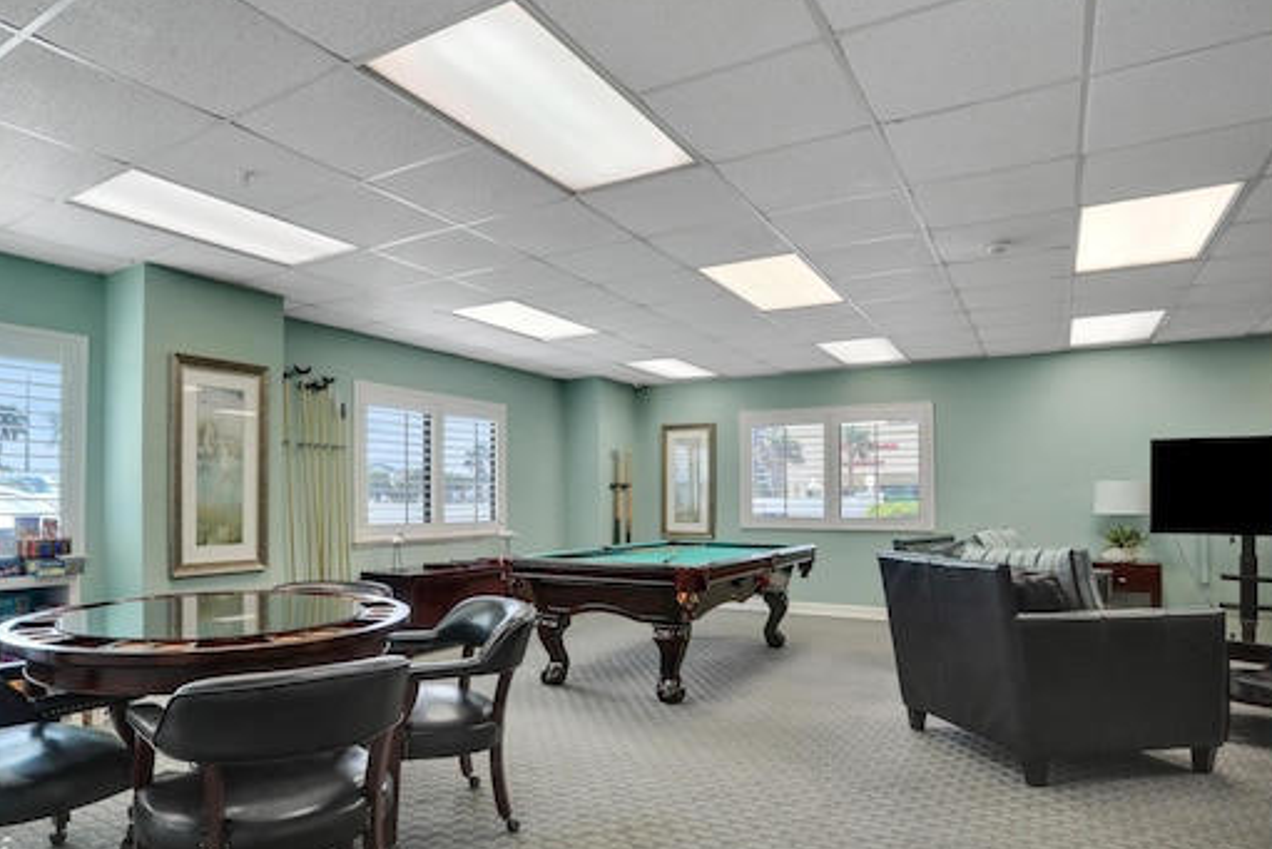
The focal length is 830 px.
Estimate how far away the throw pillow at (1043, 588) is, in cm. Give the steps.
Opposite edges: (1011, 569), (1069, 608)
Physical span ~ 31.6 cm
Apparent span = sqrt((1069 - 1011)**2 + (608 - 569)**2) = 70 px
Depth = focal length * physical span / apparent span = 830 * 31.6 / 70 = 374.7 cm
